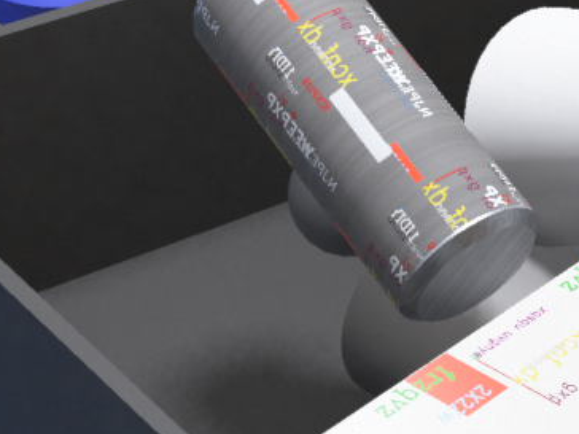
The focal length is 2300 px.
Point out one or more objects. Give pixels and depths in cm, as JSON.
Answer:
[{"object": "can", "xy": [365, 127], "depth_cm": 72.5}]

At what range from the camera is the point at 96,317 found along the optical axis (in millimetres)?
874

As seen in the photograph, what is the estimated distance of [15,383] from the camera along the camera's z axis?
0.702 m

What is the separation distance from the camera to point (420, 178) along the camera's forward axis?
715 millimetres

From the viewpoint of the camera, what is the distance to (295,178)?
79.0 centimetres

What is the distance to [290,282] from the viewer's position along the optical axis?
2.952ft

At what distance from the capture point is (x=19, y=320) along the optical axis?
68.5 cm

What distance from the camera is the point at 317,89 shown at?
2.412ft
